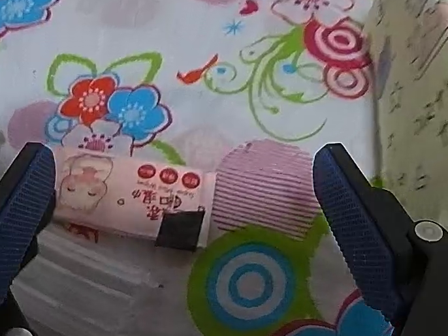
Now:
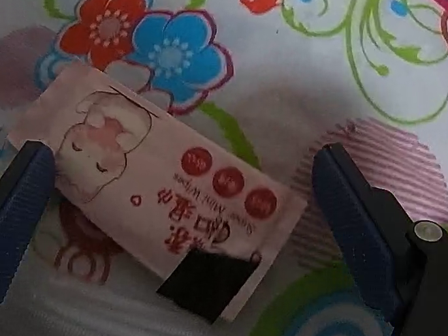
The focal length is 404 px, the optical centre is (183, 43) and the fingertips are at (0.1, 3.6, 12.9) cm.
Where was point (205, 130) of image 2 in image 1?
[152, 156]
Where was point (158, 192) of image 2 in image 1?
[132, 193]
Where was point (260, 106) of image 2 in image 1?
[190, 137]
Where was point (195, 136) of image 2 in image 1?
[144, 161]
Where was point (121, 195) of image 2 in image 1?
[108, 203]
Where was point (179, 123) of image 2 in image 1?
[132, 158]
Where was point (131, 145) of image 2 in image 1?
[105, 176]
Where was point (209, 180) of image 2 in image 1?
[158, 178]
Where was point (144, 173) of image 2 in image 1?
[117, 186]
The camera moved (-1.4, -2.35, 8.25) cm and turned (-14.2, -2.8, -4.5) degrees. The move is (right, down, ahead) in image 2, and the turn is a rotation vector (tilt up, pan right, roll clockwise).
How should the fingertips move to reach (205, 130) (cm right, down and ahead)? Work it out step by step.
Match in image 1: (152, 156)
Lens distortion: small
Without the rotation = (152, 156) rotated by (14.2, 2.8, 4.5) degrees = (168, 51)
Disparity in y = 51 − 130 = -79 px
Pixels from centre = 51 − 43 = 8 px
Depth = (focal length × move down − pixels from centre × move ahead) ÷ disparity = (404 × (-2.35) − 8 × 8.25) ÷ (-79) = (-949.4 − 66) ÷ (-79) = -1015.4 ÷ (-79) = 12.9 cm
Right of the camera = (x − centre x) × depth ÷ focal length = (205 − 183) × 12.9 ÷ 404 = 0.7 cm
Down from the camera = (y − centre y) × depth ÷ focal length = (130 − 43) × 12.9 ÷ 404 = 2.8 cm
From the fingertips = (right, down, depth) − fingertips = (0.7, 2.8, 12.9) − (0.1, 3.6, 12.9) = (0.6, -0.8, 0.0) cm
If I closed now, would that point be between the fingertips? yes
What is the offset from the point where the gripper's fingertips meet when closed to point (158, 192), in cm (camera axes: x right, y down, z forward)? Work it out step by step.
Match in image 1: (132, 193)
Lens distortion: small
Without the rotation = (132, 193) rotated by (14.2, 2.8, 4.5) degrees = (147, 83)
Disparity in y = 83 − 192 = -109 px
Pixels from centre = 83 − 43 = 40 px
Depth = (focal length × move down − pixels from centre × move ahead) ÷ disparity = (404 × (-2.35) − 40 × 8.25) ÷ (-109) = (-949.4 − 330) ÷ (-109) = -1279.4 ÷ (-109) = 11.7 cm
Right of the camera ≈ -0.8 cm
Down from the camera ≈ 4.5 cm
From the fingertips = (right, down, depth) − fingertips = (-0.8, 4.5, 11.7) − (0.1, 3.6, 12.9) = (-0.9, 0.9, -1.2) cm
If I closed now, would that point be between the fingertips? yes
